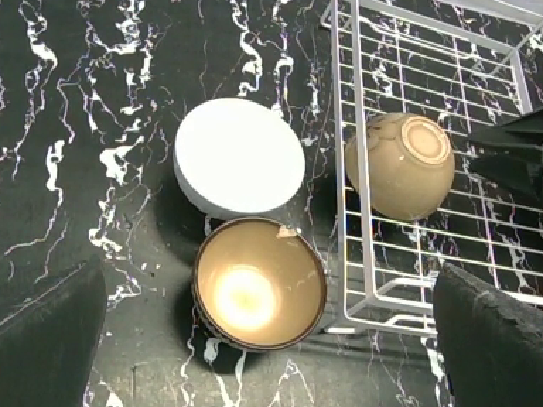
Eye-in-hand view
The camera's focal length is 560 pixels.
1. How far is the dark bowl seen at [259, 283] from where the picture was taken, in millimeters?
Roughly 492 mm.
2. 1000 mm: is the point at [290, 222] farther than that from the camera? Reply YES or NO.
NO.
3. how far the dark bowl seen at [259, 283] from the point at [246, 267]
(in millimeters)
Roughly 18 mm.
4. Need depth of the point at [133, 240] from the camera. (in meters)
Roughly 0.488 m.
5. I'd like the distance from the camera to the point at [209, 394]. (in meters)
Roughly 0.451 m.
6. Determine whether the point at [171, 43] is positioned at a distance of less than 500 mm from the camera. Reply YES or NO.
NO.
